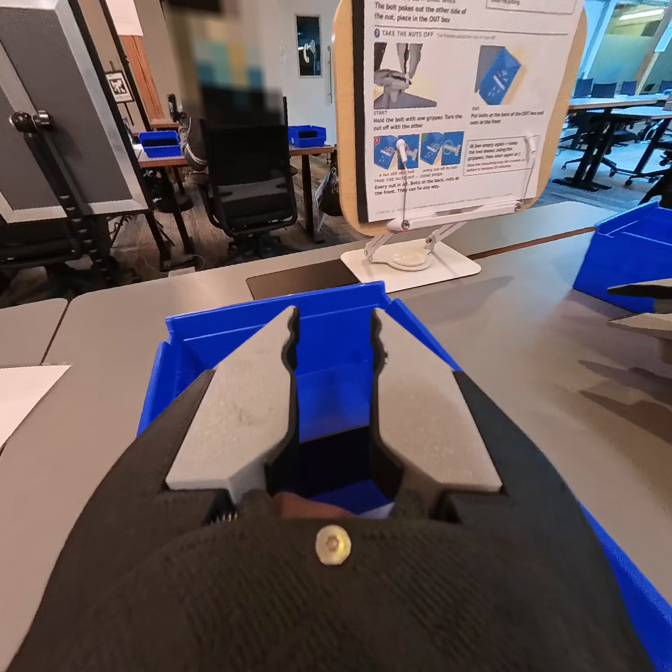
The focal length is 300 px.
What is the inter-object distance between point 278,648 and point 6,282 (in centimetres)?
304.6

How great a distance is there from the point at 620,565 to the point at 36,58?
842mm

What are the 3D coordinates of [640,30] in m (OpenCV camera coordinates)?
(4.952, -4.991, 4.851)

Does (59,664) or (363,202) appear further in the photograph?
(363,202)

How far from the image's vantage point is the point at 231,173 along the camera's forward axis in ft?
5.354

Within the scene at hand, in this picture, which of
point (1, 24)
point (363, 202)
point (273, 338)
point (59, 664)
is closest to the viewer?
point (59, 664)

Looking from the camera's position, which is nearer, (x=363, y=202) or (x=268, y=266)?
(x=363, y=202)

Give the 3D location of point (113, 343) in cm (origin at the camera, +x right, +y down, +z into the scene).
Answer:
(-29.6, 0.8, 39.6)

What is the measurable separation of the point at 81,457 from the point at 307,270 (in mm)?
404

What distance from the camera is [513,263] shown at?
561 millimetres

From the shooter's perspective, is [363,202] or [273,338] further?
[363,202]

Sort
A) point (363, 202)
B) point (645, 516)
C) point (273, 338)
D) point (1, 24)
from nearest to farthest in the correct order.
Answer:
point (273, 338) < point (645, 516) < point (363, 202) < point (1, 24)

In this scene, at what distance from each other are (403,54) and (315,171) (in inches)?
195.39

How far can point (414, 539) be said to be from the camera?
5.0 centimetres

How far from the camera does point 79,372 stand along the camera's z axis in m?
0.357

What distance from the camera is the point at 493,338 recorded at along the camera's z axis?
1.301 ft

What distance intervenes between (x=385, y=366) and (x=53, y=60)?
0.726 meters

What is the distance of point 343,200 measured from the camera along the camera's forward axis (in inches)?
14.24

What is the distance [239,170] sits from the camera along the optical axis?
1.646 m

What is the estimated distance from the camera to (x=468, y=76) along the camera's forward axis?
0.343 m

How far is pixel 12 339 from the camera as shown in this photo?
404 millimetres

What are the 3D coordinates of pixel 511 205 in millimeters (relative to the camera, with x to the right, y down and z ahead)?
(252, -191, 430)

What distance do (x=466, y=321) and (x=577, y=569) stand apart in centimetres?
40.6
